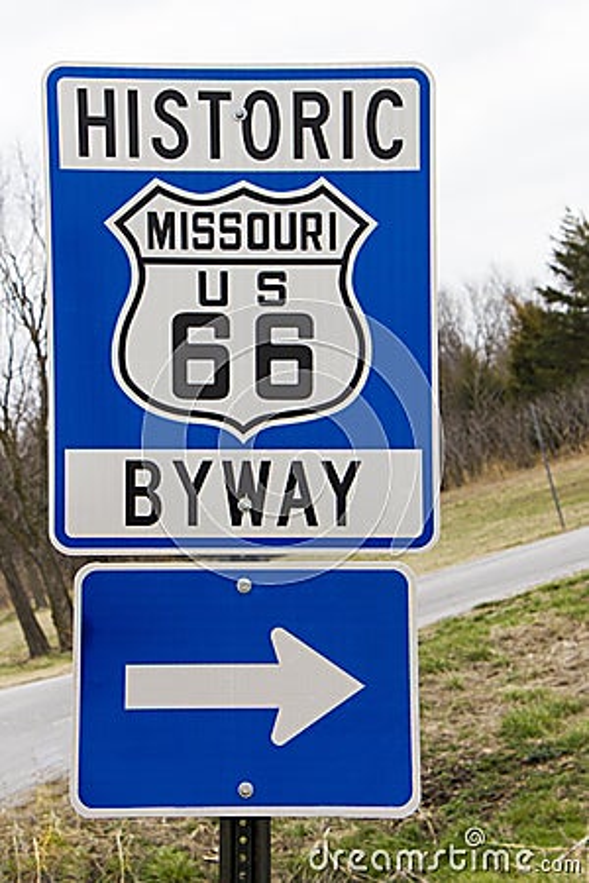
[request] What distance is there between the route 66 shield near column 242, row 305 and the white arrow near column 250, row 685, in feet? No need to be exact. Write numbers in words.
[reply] Two feet.
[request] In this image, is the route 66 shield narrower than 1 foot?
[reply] No.
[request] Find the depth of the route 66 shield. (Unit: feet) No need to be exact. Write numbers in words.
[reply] Ten feet.
